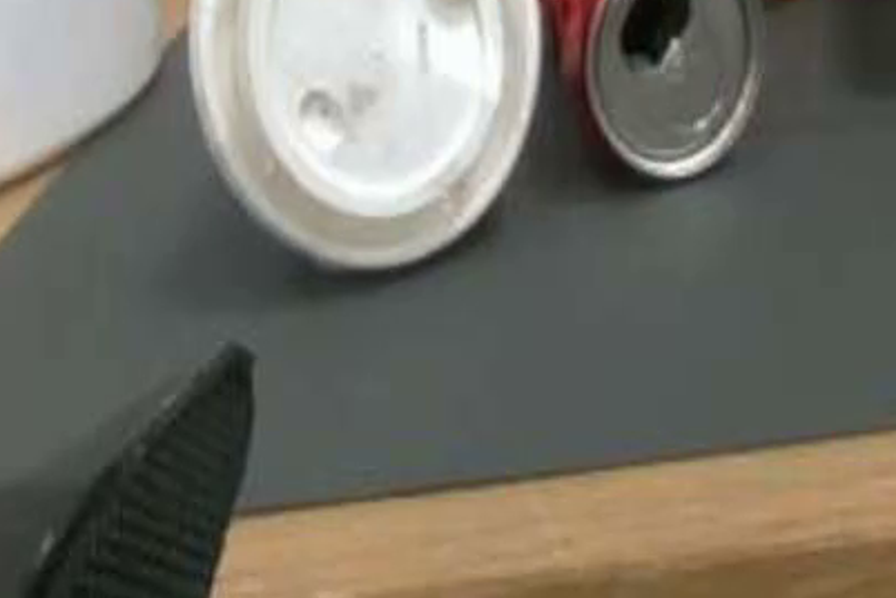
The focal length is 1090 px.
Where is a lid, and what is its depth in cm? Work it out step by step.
Location: (362, 25)
Opposite edges: (190, 37), (540, 37)
Size in the image = 540 - 190 = 350 px
True size ≈ 8.7 cm
Depth = focal length * true size / size in the image = 1090 * 8.7 / 350 = 27.1 cm
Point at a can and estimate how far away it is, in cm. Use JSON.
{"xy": [651, 7], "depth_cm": 30.4}
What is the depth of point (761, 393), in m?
0.229
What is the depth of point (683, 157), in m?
0.312
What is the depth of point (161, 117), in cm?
41.5
